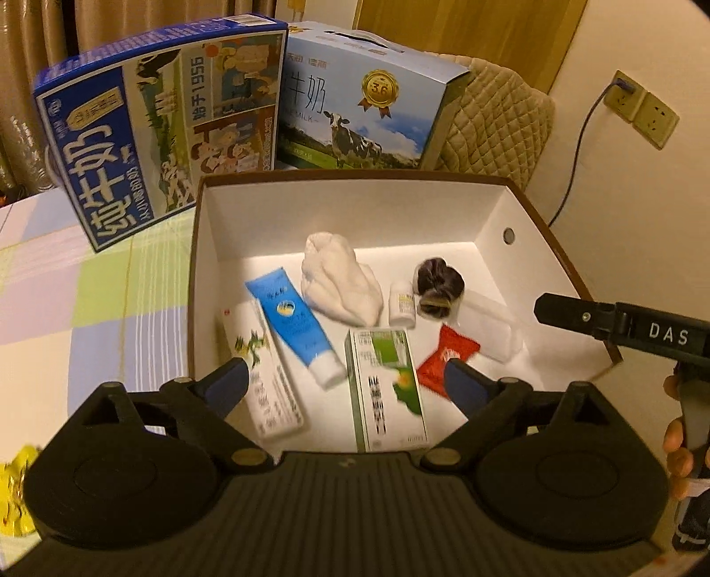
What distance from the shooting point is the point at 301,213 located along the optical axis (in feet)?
1.06

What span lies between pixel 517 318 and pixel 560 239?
18.11 inches

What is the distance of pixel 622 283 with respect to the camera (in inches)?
20.75

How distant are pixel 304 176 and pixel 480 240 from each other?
0.856 ft

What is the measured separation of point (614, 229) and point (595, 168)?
0.451ft

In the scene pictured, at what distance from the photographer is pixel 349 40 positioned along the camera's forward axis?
1.099 feet

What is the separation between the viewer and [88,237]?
0.984 ft

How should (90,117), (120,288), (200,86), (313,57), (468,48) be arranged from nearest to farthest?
(90,117) → (200,86) → (120,288) → (313,57) → (468,48)

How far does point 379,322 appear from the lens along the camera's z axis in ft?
1.11

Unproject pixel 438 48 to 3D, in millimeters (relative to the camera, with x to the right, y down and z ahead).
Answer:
(156, -405, 448)

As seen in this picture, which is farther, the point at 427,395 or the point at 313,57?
the point at 313,57

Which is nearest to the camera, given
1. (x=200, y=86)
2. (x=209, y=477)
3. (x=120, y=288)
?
(x=209, y=477)

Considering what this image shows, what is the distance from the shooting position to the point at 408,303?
13.05 inches

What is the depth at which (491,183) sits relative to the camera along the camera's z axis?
34.7cm

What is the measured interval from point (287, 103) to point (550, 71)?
0.60 metres

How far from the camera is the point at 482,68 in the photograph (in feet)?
1.52

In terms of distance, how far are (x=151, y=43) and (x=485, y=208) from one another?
41.7cm

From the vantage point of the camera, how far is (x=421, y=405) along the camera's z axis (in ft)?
0.87

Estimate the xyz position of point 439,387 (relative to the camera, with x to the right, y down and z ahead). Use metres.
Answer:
(0.087, 0.099, 0.299)

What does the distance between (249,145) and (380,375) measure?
0.32 meters

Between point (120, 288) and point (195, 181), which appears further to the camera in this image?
point (195, 181)

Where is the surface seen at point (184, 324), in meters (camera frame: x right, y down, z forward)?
(-0.162, 0.040, 0.301)

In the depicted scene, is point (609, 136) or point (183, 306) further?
point (609, 136)
